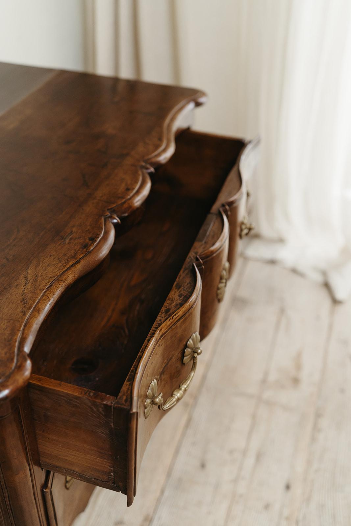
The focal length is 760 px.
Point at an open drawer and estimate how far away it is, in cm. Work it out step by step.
Position in the image: (139, 320)
Edges: (68, 475), (226, 138)
Size in the image = sqrt((226 - 68)**2 + (475 - 138)**2) = 372 px
Real size ~ 50.1 cm
Depth = focal length * real size / size in the image = 760 * 50.1 / 372 = 102.4 cm
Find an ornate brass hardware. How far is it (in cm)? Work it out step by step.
Position in the image: (183, 386)
Edges: (146, 418), (199, 334)
Size in the image = sqrt((199 - 146)**2 + (418 - 334)**2) = 99 px
Real size ~ 12.0 cm
Depth = focal length * real size / size in the image = 760 * 12.0 / 99 = 92.1 cm
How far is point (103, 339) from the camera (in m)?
1.066
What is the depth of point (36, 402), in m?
0.837
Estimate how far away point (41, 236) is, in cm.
89.6
